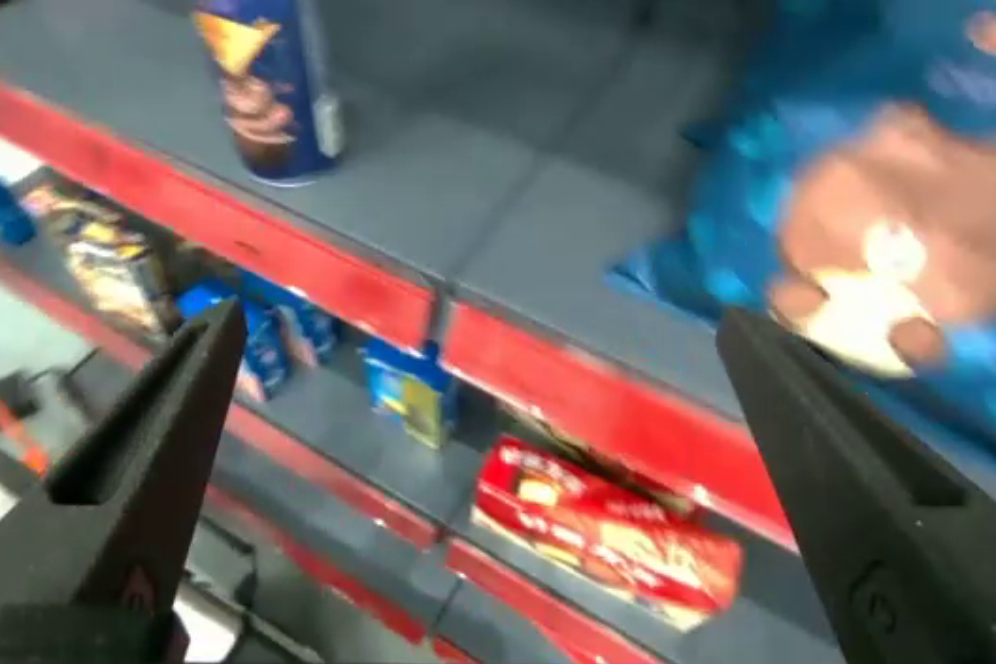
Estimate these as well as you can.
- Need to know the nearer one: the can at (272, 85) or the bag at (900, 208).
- the bag
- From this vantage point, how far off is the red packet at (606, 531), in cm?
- 55.6cm
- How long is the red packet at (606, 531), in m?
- 0.241m
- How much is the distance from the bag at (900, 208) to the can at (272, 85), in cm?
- 28.5cm
